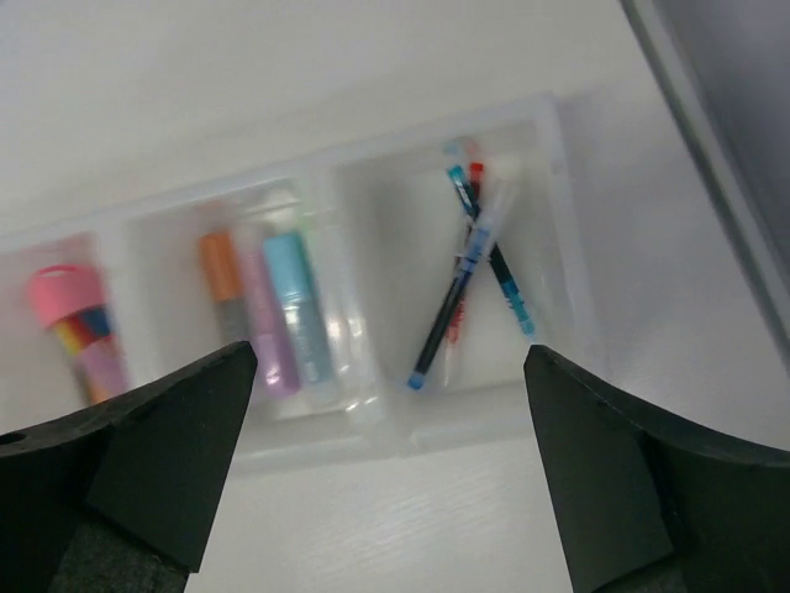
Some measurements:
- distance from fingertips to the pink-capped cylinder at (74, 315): 27 cm
